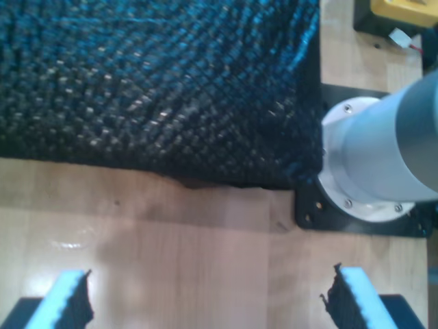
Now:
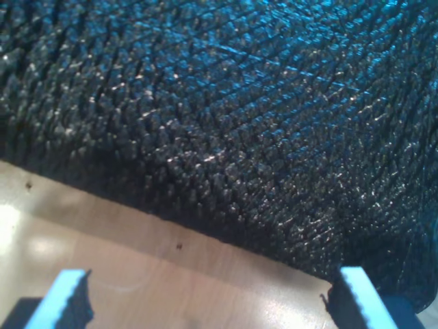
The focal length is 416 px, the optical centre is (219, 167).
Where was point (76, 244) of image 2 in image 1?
[29, 222]
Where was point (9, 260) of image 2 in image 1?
out of view
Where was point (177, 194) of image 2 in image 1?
[58, 139]
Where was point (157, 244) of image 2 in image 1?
[98, 205]
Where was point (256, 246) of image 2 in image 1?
[140, 164]
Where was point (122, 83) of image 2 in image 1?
out of view
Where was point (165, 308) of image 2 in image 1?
[119, 255]
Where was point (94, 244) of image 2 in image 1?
[43, 218]
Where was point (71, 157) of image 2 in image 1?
out of view
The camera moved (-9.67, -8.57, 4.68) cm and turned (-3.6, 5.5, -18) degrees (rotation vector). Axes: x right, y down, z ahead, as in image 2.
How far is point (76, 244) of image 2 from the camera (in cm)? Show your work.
Match in image 1: (29, 222)
Lens distortion: small
With the camera's turn undone = (29, 222) rotated by (3.6, -5.5, 18) degrees = (-25, 127)
Parallax in y = 127 - 244 = -117 px
Pixels from centre = 127 - 167 = -40 px
Depth = (focal length * move down - pixels from centre * move ahead) / parallax = (416 * (-8.57) - (-40) * 4.68) / (-117) = (-3565.12 - (-187.2)) / (-117) = -3377.92 / (-117) = 28.9 cm
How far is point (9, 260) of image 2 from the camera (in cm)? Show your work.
Match in image 1: out of view, so can't triangulate
Depth by eye: about 27.8 cm
